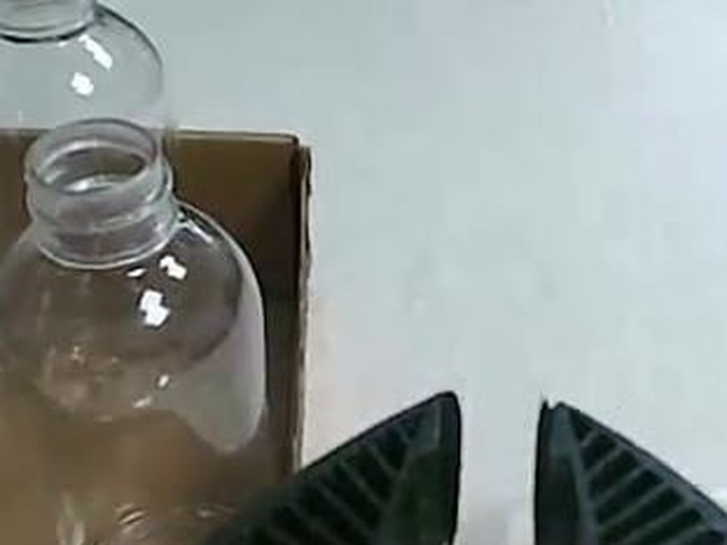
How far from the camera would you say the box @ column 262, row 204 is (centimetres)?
26.3
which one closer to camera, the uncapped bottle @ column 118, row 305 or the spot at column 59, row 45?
uncapped bottle @ column 118, row 305
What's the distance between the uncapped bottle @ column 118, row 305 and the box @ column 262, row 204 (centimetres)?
11.0
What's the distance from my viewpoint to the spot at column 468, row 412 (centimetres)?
26.4
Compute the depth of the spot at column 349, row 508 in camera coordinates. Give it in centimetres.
11.0
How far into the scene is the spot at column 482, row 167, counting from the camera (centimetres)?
33.9
